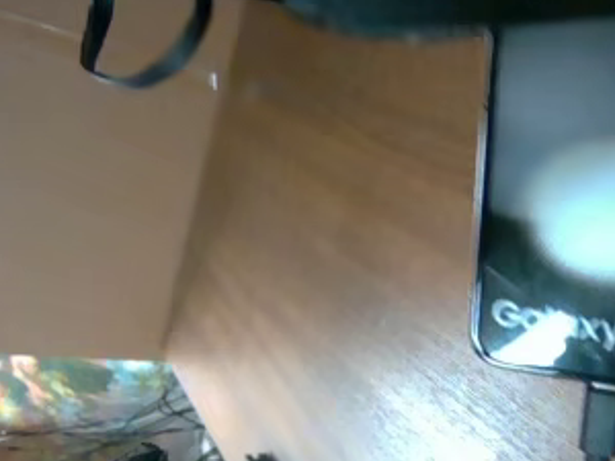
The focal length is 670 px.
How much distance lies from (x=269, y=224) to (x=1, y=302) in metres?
0.366

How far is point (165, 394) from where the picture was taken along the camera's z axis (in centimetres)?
257.8

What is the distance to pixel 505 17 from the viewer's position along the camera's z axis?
0.421 feet

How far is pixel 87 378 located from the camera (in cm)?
251.8

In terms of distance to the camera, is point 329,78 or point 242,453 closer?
point 329,78

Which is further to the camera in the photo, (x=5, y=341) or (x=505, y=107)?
(x=5, y=341)

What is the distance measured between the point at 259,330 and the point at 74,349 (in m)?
0.329

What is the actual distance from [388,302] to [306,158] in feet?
0.698

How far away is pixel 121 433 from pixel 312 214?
2.104 meters

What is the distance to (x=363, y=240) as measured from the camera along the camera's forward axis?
1.864ft

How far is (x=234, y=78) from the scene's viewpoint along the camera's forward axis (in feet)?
2.887

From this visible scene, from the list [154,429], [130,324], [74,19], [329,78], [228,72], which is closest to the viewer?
[329,78]

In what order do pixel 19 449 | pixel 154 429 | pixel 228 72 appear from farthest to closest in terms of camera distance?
pixel 154 429 → pixel 19 449 → pixel 228 72

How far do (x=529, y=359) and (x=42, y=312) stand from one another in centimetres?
83.2

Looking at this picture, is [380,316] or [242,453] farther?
[242,453]

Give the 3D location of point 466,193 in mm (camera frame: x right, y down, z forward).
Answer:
(113, -26, 462)

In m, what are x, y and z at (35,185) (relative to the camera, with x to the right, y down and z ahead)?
(-0.307, -0.052, 0.836)

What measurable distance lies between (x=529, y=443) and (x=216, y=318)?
501mm

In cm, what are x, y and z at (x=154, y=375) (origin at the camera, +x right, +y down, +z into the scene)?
(-55.0, 54.1, 260.0)

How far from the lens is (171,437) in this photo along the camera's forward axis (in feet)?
8.404

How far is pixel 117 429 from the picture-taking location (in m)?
2.504

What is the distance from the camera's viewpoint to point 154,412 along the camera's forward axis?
2547 millimetres

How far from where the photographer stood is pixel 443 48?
20.02 inches
